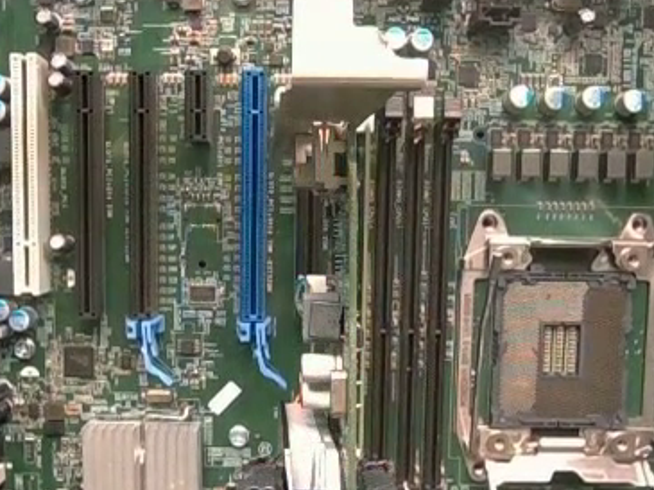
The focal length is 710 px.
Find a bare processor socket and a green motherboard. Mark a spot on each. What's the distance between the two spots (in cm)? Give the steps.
Bare processor socket: at (563, 345), depth ~ 26.6 cm
Green motherboard: at (151, 20), depth ~ 25.9 cm
Offset in the image plane ~ 19.6 cm
Depth offset = 26.6 - 25.9 = 0.7 cm
Distance = sqrt(offset in the image plane**2 + depth offset**2) = sqrt(19.6**2 + 0.7**2) = 19.6 cm
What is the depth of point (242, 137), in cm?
25.6
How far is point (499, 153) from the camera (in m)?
0.257
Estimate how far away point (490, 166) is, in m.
0.260
